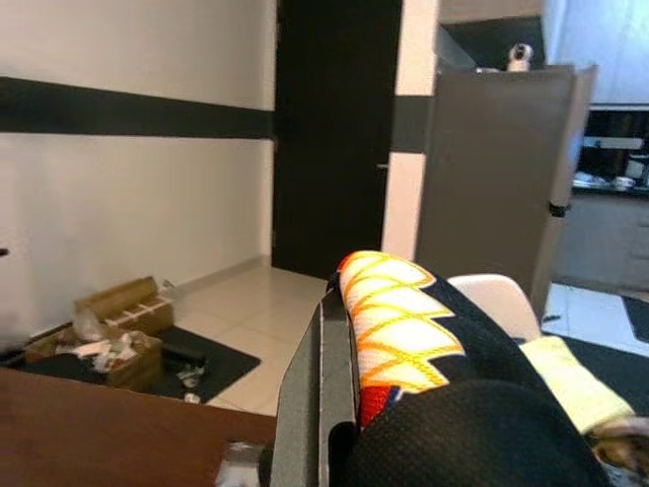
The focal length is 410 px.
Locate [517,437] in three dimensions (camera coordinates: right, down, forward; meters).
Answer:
(0.031, 0.032, 0.068)

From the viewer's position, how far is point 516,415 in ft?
0.230

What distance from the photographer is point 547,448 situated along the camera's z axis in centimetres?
6.8

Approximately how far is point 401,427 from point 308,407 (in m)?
0.016

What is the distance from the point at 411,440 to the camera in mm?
69

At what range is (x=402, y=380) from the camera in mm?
72

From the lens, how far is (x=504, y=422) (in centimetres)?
6.9

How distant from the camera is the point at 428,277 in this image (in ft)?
0.311

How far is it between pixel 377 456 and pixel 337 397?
0.011 meters

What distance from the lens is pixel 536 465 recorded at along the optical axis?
0.214ft

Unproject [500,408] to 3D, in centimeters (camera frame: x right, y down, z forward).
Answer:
(2.9, 2.8, 7.0)

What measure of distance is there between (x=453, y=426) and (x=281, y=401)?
3.0 cm

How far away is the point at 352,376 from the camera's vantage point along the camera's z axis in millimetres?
73

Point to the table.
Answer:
(100, 420)
